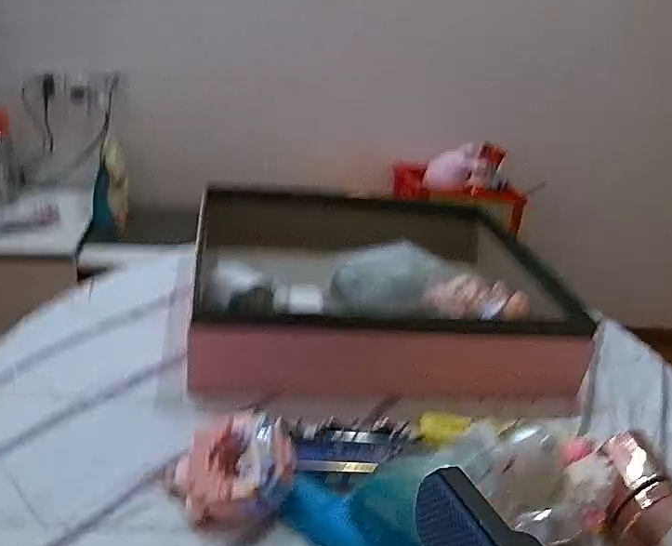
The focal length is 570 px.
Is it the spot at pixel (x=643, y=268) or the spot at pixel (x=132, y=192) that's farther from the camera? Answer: The spot at pixel (x=643, y=268)
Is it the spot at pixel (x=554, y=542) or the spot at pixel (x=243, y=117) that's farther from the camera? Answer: The spot at pixel (x=243, y=117)
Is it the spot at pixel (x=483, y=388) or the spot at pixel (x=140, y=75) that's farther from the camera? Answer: The spot at pixel (x=140, y=75)
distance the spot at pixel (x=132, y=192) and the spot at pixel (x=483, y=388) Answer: Approximately 1.31 m
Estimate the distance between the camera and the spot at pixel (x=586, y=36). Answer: Approximately 1.55 m
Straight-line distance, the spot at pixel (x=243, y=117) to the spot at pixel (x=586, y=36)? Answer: Approximately 1.09 m
